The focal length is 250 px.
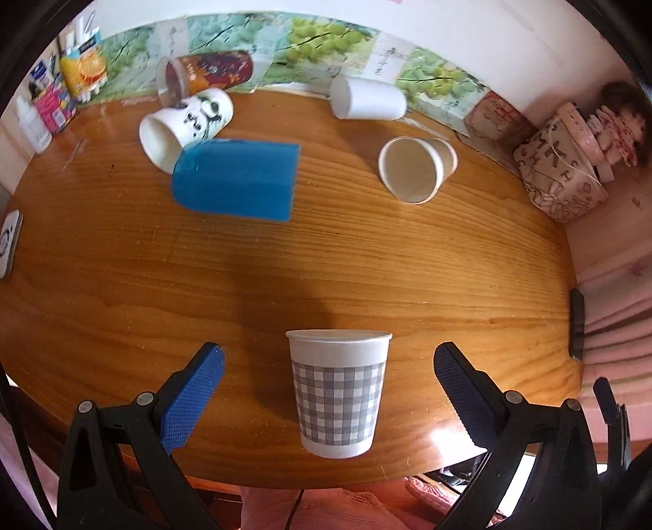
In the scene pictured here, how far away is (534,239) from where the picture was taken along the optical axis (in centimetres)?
33.2

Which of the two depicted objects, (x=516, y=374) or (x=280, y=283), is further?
(x=516, y=374)

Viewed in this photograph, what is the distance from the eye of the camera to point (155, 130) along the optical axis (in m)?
0.171

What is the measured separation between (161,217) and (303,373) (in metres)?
0.188

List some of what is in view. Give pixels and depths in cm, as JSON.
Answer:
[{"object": "grey-checked paper cup", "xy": [339, 391], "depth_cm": 13.3}, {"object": "white cup", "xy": [366, 98], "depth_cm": 24.6}, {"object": "wooden table", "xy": [366, 265], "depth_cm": 23.0}, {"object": "dark printed cup", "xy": [208, 73], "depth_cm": 19.2}, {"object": "panda cup", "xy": [183, 124], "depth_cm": 16.3}, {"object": "brown-sleeved cup", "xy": [416, 167], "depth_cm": 22.5}]

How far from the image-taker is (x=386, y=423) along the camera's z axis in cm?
19.1

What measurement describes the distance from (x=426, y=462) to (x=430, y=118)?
0.490 metres

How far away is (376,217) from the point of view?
0.814 ft

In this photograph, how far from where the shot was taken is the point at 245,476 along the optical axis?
149 millimetres

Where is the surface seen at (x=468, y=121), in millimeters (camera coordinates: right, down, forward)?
(278, -298, 370)

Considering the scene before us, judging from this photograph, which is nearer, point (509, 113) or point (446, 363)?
point (446, 363)

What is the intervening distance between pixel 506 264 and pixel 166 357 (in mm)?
409

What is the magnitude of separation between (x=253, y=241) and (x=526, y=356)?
0.376 m

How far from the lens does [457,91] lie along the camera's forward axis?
0.312 metres

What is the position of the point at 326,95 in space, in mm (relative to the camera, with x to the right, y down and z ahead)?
(-1, -252, 293)

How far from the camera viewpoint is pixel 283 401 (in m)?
0.179

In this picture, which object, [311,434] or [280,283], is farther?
[280,283]

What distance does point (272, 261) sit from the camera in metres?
0.210
